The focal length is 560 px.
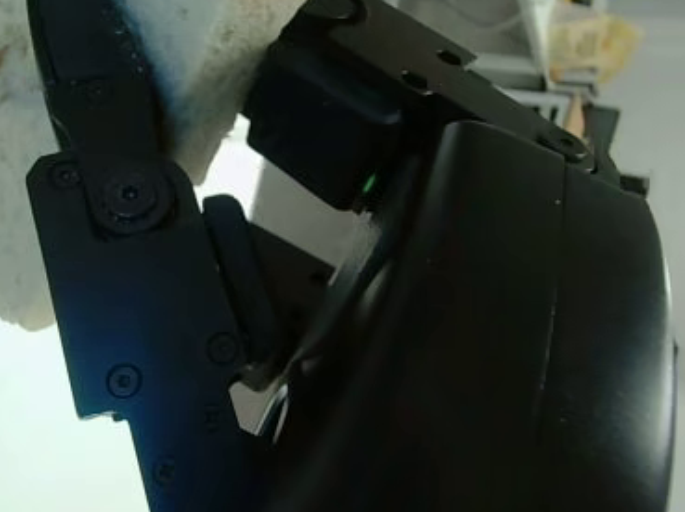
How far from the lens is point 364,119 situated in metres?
0.096

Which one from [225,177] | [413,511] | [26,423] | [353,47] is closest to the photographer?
[413,511]

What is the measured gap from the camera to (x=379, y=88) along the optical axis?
97 millimetres

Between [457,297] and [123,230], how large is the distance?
45 mm

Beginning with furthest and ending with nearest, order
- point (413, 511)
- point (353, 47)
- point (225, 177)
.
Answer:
1. point (225, 177)
2. point (353, 47)
3. point (413, 511)

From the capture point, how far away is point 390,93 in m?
0.097

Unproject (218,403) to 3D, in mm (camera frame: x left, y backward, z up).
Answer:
(16, -72, -19)

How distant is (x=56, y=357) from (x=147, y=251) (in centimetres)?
41.5

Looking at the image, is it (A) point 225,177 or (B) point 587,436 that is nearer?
(B) point 587,436

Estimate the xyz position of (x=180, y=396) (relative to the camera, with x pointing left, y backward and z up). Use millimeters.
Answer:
(21, -71, -18)

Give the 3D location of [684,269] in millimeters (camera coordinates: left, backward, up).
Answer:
(-2314, -4121, -93)

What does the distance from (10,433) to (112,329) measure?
0.422m

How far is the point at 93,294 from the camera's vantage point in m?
0.072

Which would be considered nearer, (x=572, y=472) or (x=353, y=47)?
(x=572, y=472)

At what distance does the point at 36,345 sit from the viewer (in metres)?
0.406

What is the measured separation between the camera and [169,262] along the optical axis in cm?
7.6

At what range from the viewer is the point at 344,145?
100 mm

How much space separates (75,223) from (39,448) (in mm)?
451

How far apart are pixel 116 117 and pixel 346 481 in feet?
0.200

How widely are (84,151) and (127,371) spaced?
0.033 meters

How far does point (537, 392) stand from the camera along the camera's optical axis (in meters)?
0.062

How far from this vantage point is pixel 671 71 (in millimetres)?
4316
